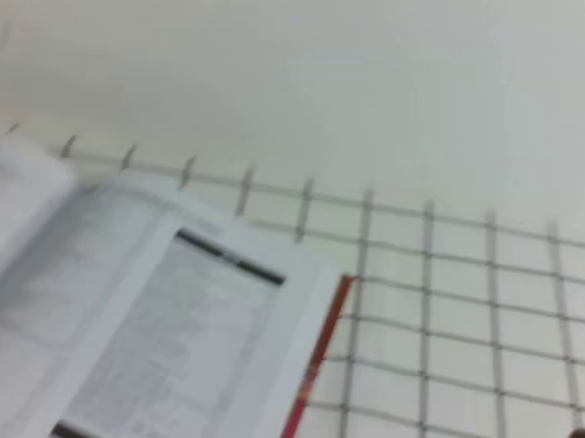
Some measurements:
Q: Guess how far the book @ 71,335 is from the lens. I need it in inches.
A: about 19.9 inches
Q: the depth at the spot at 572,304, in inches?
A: about 23.1 inches
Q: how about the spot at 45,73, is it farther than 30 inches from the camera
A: no
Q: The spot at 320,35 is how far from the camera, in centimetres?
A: about 57.2 centimetres
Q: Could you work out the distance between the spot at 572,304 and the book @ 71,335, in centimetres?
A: about 34.8 centimetres
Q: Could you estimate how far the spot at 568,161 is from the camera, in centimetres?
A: about 61.1 centimetres
